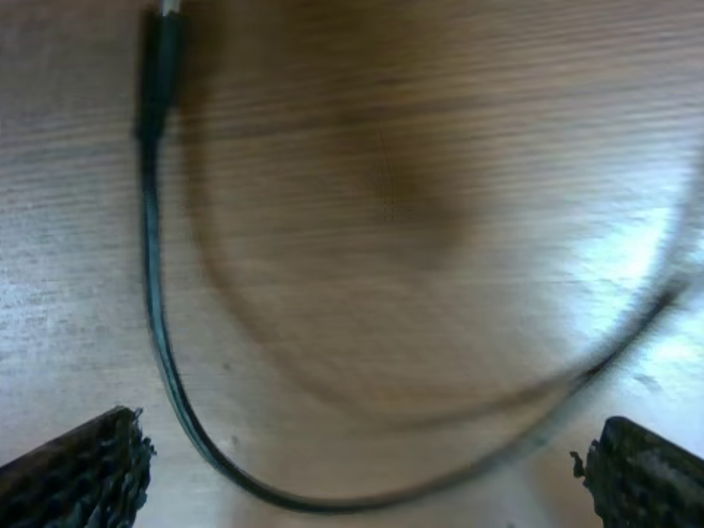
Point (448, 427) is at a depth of 15.4 centimeters.
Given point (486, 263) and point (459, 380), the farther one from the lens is point (459, 380).
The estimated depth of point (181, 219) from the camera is 12.7 centimeters.
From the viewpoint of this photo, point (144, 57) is 10.8 centimeters away.
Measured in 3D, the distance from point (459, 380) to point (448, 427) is 2.1 centimeters.
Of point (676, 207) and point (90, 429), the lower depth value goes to point (90, 429).
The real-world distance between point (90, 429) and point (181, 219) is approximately 5.9 centimeters.
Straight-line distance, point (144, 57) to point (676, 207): 13.0 centimeters.
